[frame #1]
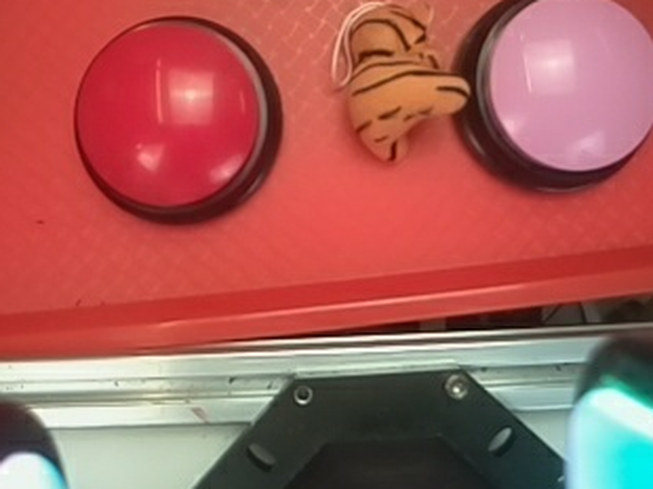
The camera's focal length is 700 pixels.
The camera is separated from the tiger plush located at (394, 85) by 26.6 cm.
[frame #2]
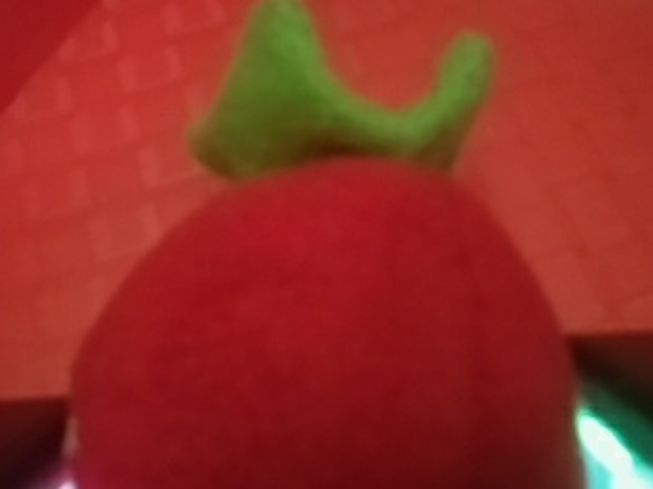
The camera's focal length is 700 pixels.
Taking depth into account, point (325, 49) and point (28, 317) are 5.6 cm apart.
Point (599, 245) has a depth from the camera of 9.0 cm.
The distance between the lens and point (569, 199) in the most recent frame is 9.3 cm.
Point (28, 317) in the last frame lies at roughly 8.8 cm from the camera.
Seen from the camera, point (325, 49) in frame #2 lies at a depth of 10.2 cm.
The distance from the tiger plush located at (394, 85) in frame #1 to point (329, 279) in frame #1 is 9.2 cm.
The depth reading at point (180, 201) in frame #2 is 9.4 cm.
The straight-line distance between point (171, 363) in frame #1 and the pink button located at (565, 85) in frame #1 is 20.3 cm.
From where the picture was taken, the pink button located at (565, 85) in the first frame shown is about 27.6 cm away.
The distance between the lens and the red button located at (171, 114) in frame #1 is 27.8 cm.
